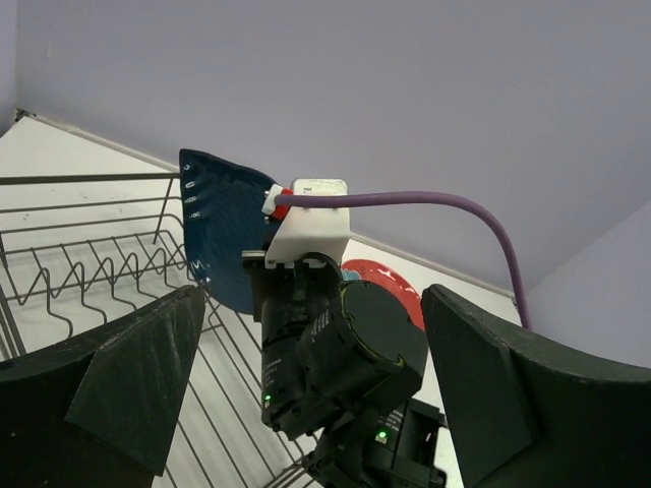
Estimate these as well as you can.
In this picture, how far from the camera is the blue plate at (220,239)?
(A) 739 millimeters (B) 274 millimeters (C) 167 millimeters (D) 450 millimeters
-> D
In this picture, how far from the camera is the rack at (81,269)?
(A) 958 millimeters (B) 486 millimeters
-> B
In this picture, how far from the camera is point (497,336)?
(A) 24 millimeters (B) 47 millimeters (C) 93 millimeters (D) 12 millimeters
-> C
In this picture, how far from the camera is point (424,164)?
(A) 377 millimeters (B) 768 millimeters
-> B
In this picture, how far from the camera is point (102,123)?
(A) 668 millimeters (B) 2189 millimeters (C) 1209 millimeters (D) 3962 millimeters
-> A
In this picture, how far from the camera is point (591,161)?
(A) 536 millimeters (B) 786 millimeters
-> B
